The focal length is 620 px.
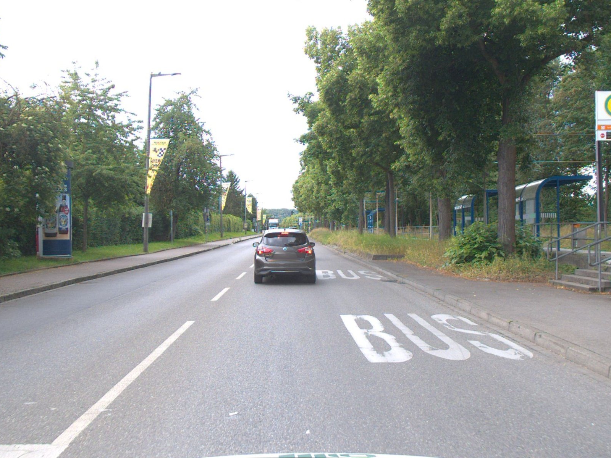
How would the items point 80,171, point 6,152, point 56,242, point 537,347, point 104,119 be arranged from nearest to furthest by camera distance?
point 537,347, point 6,152, point 56,242, point 80,171, point 104,119

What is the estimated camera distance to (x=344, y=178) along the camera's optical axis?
49.0m

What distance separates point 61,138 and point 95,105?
28.2ft

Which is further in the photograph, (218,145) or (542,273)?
(218,145)

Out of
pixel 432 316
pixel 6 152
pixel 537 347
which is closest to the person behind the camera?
pixel 537 347

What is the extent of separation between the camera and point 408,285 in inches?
669

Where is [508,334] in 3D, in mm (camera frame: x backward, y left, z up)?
(-9359, -3064, -1510)

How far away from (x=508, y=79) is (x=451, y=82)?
1.64m

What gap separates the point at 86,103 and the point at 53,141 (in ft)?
33.3

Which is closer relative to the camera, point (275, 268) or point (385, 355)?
point (385, 355)

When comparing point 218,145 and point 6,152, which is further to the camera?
point 218,145

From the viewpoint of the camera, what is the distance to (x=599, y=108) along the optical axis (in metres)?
11.7

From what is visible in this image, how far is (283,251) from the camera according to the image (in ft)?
55.0

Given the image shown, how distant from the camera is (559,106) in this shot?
4990cm

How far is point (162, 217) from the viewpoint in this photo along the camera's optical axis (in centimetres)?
5656

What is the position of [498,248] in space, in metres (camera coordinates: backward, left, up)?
(-19.22, -6.00, -0.59)

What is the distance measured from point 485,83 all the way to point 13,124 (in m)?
16.7

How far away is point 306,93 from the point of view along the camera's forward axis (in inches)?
1231

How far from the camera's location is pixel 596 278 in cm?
1463

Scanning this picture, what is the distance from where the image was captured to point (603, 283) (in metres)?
14.1

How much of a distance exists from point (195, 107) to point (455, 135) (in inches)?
1652

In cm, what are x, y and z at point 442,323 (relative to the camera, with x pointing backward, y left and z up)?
(-1007, -222, -147)

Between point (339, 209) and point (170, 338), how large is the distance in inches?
2275
